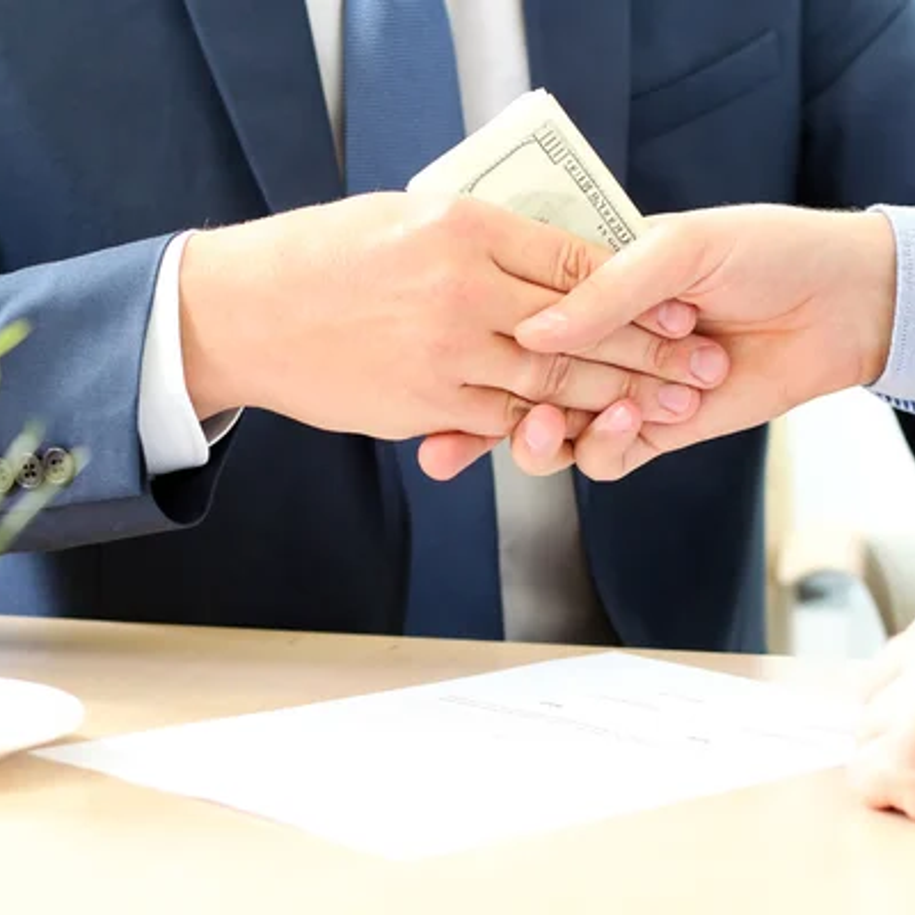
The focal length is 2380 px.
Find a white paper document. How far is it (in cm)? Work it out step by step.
Location: (490, 756)
Endpoints: (44, 756), (847, 728)
Span in the image = √((847 - 44)² + (756 - 728)²) = 803 px
Actual span ≈ 25.8 cm
Depth = focal length · actual span / span in the image = 2380 · 25.8 / 803 = 76.5 cm
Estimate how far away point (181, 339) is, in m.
0.91
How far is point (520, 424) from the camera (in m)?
0.97
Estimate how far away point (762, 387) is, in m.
1.00
